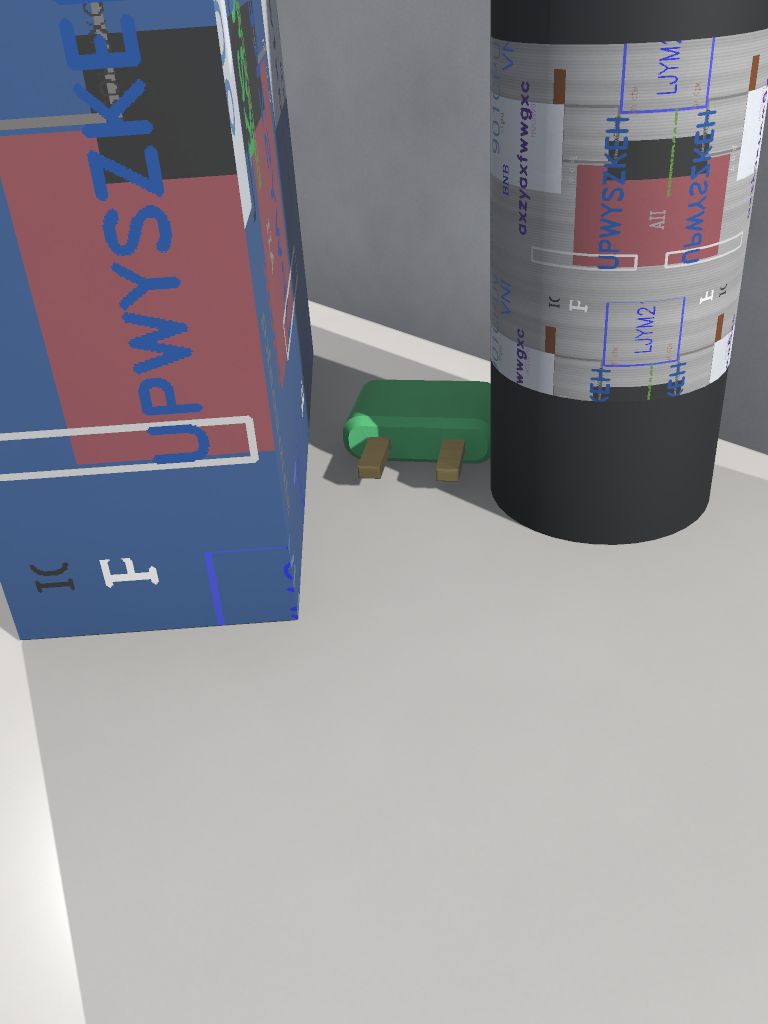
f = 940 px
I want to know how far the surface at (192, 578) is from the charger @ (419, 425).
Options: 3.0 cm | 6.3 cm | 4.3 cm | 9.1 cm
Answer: 9.1 cm
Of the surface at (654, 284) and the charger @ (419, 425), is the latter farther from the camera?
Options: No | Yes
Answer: Yes
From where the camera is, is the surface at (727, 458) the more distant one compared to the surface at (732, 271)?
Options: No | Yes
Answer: Yes
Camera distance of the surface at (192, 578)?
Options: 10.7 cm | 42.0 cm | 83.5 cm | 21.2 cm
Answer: 21.2 cm
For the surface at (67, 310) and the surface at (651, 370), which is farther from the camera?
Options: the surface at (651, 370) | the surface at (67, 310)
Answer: the surface at (651, 370)
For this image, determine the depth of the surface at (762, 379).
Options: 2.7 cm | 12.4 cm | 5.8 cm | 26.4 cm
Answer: 26.4 cm
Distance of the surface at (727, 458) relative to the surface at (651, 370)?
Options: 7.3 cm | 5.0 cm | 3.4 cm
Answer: 7.3 cm
